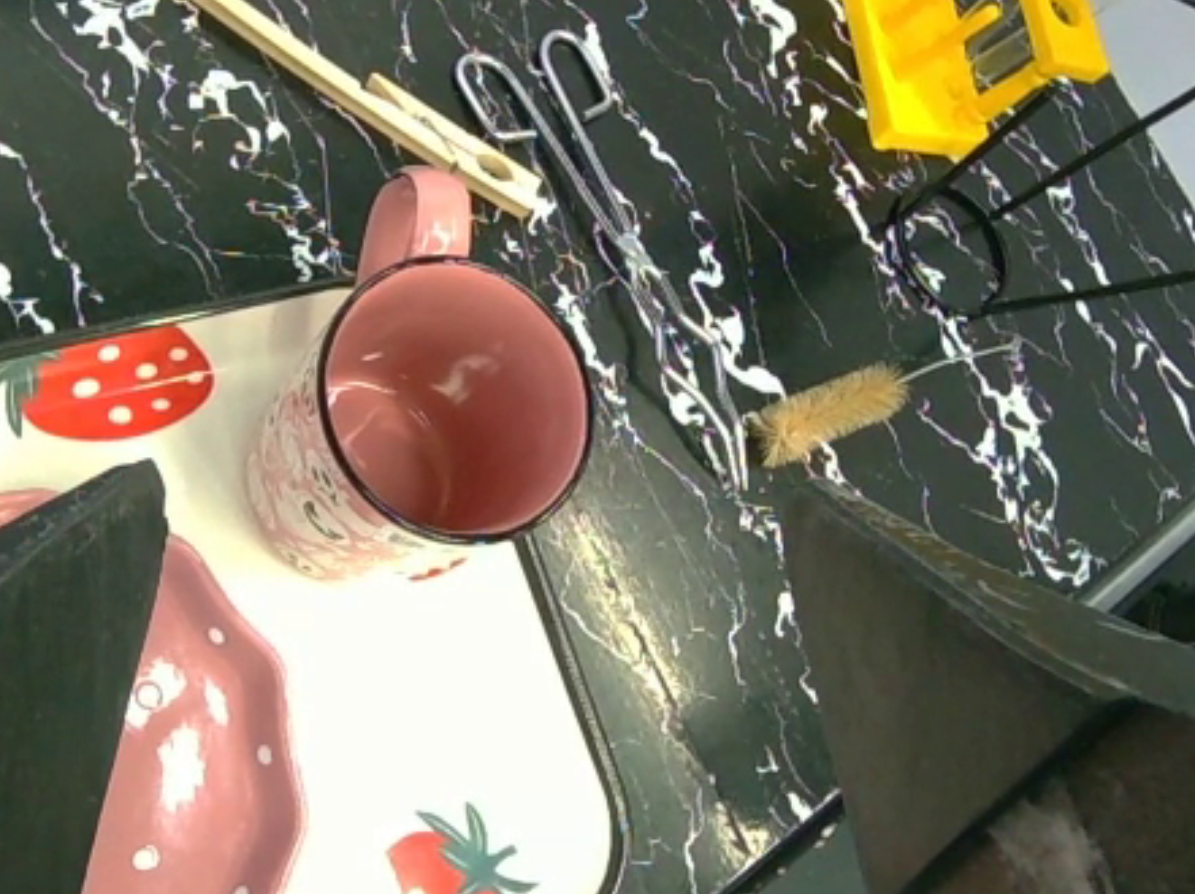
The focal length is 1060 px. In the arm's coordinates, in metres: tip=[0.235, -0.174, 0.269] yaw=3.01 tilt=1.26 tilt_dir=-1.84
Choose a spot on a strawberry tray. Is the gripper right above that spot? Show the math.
Strawberry tray: at (364, 803)
Spot straight below the gripper: (212, 647)
Gap right in the picture: about 0.061 m
Gap up in the picture: about -0.049 m
Picture right, in the arm's axes = (cos(yaw), sin(yaw)) = (cos(3.01), sin(3.01)) = (-0.991, 0.131)
Picture up, in the arm's axes = (-sin(yaw), cos(yaw)) = (-0.131, -0.991)
Move = gap right * picture right + gap up * picture up = 0.061 * (-0.991, 0.131) + (-0.049) * (-0.131, -0.991) = (-0.054, 0.057) m
Goal = tip + move = (0.235, -0.174) + (-0.054, 0.057) = (0.181, -0.117) m
Length of the move = sqrt((-0.054)^2 + 0.057^2) = 0.079 m
Lined up (within 0.02 m)? 0.079 >= 0.02, so no
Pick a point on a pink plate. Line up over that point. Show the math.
Pink plate: at (201, 811)
Spot straight below the gripper: (212, 647)
Gap right in the picture: about 0.003 m
Gap up in the picture: about -0.051 m
Picture right, in the arm's axes = (cos(yaw), sin(yaw)) = (cos(3.01), sin(3.01)) = (-0.991, 0.131)
Picture up, in the arm's axes = (-sin(yaw), cos(yaw)) = (-0.131, -0.991)
Move = gap right * picture right + gap up * picture up = 0.003 * (-0.991, 0.131) + (-0.051) * (-0.131, -0.991) = (0.004, 0.051) m
Goal = tip + move = (0.235, -0.174) + (0.004, 0.051) = (0.239, -0.123) m
Length of the move = sqrt(0.004^2 + 0.051^2) = 0.051 m
Lined up already (within 0.02 m)? 0.051 >= 0.02, so no
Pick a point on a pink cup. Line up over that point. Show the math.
Pink cup: at (424, 437)
Spot straight below the gripper: (212, 647)
Gap right in the picture: about 0.073 m
Gap up in the picture: about 0.083 m
Picture right, in the arm's axes = (cos(yaw), sin(yaw)) = (cos(3.01), sin(3.01)) = (-0.991, 0.131)
Picture up, in the arm's axes = (-sin(yaw), cos(yaw)) = (-0.131, -0.991)
Move = gap right * picture right + gap up * picture up = 0.073 * (-0.991, 0.131) + 0.083 * (-0.131, -0.991) = (-0.083, -0.073) m
Goal = tip + move = (0.235, -0.174) + (-0.083, -0.073) = (0.152, -0.247) m
Length of the move = sqrt((-0.083)^2 + (-0.073)^2) = 0.111 m
Lined up already (within 0.02 m)? 0.111 >= 0.02, so no
